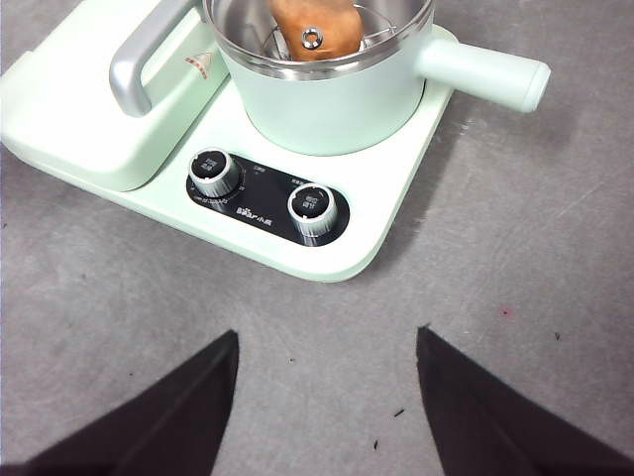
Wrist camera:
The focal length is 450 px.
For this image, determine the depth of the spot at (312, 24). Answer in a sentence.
The picture puts the spot at (312, 24) at a depth of 30.2 cm.
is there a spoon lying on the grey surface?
no, there's no spoon on the grey surface.
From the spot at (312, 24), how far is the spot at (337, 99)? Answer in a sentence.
As the crow flies, the spot at (312, 24) to the spot at (337, 99) is 5.6 cm.
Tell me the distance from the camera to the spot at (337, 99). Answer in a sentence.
The spot at (337, 99) is at a depth of 29.4 cm.
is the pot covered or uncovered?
uncovered
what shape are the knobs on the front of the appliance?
they're round, like short cylinders.
